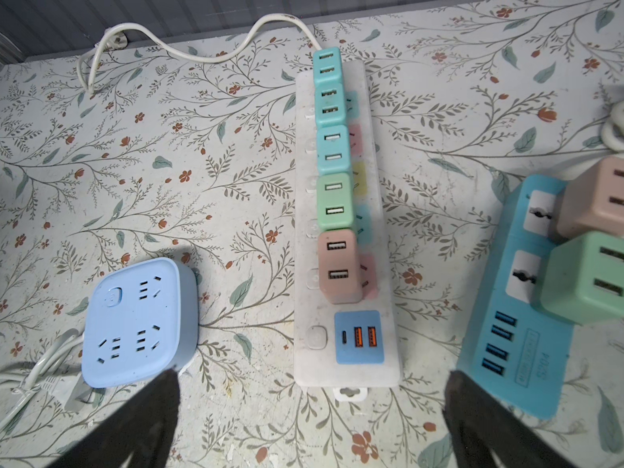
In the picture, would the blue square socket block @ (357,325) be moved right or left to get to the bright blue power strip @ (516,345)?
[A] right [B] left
A
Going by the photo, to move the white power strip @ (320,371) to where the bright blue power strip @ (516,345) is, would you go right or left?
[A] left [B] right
B
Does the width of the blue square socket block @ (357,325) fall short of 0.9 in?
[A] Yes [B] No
B
